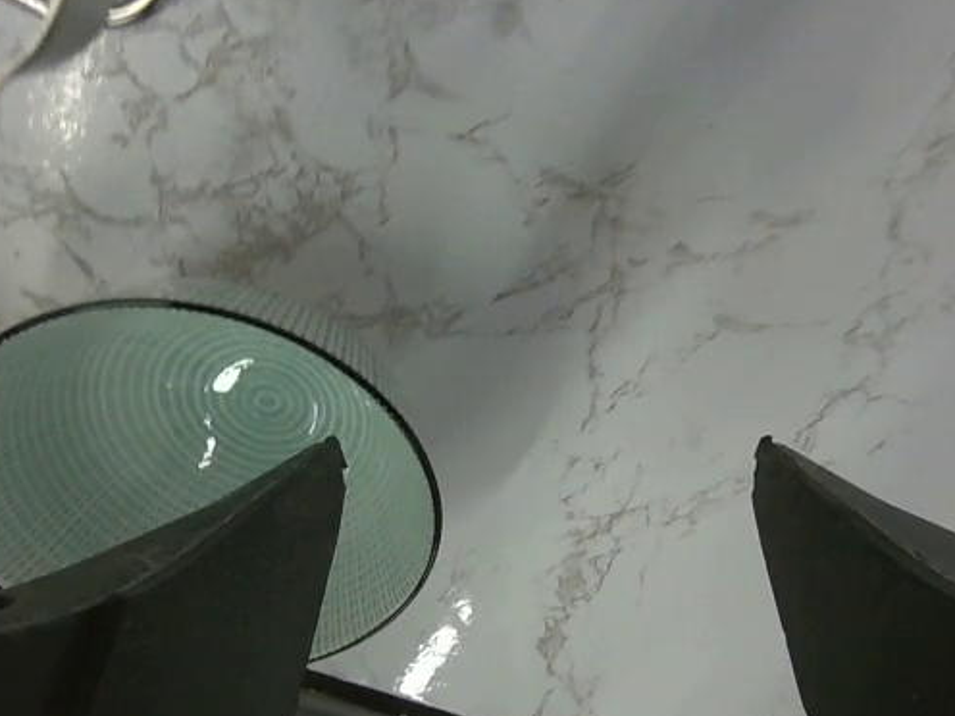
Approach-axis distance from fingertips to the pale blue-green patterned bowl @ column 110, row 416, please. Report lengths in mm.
34mm
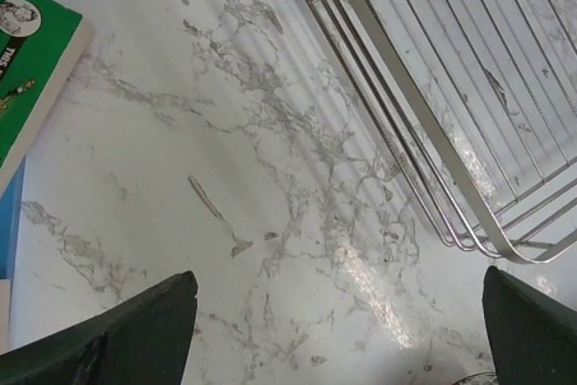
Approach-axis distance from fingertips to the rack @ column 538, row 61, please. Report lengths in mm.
291mm
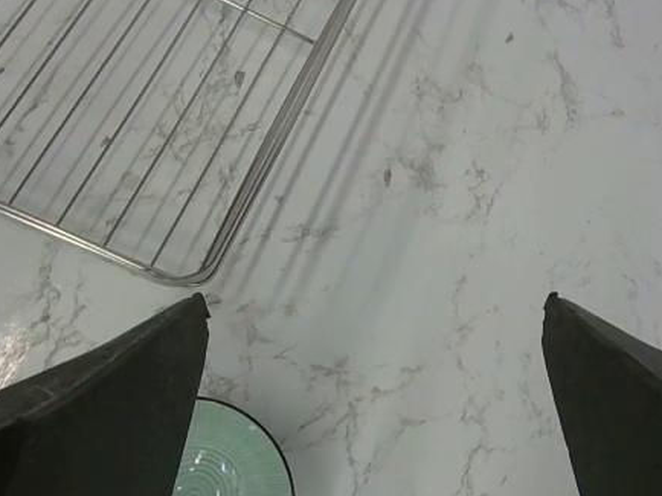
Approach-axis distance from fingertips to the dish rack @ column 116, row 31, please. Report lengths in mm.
301mm
